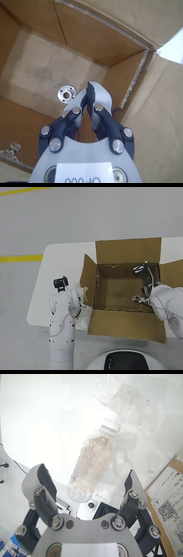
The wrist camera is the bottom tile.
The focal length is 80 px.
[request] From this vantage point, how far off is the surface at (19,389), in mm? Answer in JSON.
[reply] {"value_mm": 167}
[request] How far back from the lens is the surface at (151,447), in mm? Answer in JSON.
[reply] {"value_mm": 170}
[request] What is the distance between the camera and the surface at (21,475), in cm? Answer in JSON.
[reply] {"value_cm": 118.8}
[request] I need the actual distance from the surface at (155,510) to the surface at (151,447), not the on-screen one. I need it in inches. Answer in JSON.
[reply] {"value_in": 4.9}
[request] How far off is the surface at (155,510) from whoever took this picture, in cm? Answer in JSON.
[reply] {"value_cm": 15.6}
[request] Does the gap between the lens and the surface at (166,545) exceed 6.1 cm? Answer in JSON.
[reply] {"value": true}
